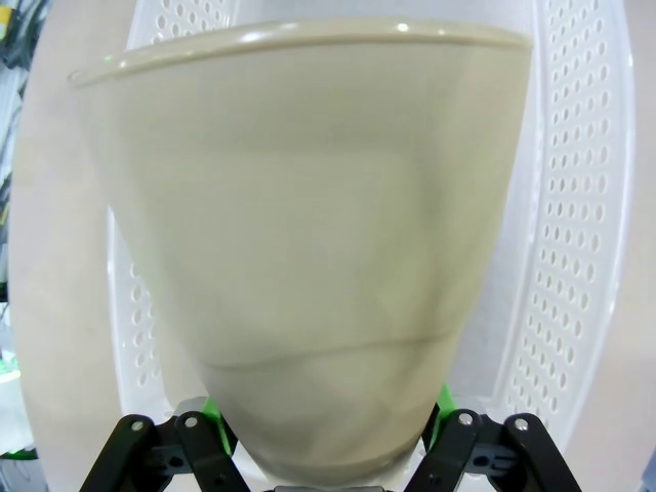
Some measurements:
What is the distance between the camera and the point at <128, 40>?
About 22.3 cm.
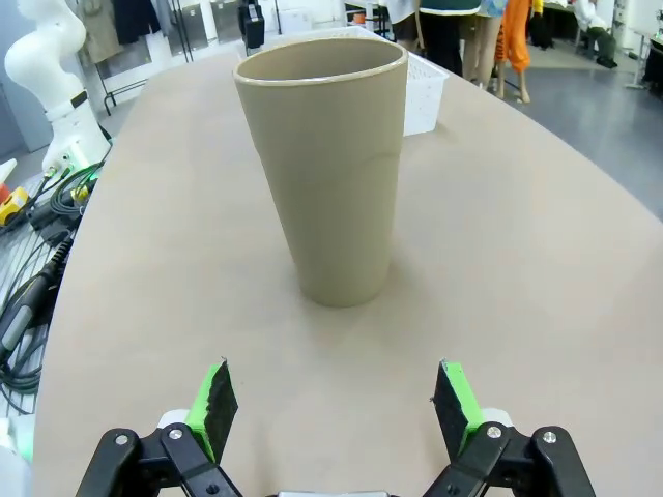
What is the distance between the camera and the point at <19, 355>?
About 41.2 cm.
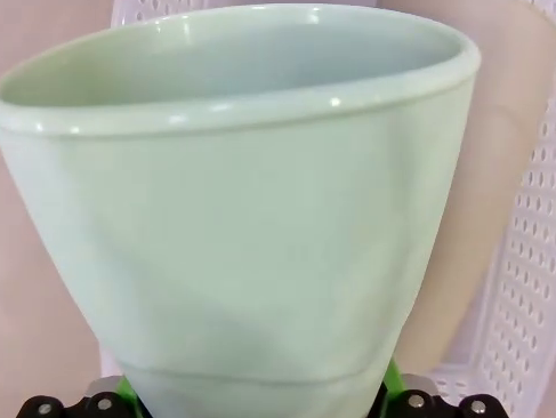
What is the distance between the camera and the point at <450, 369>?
About 22.6 cm.
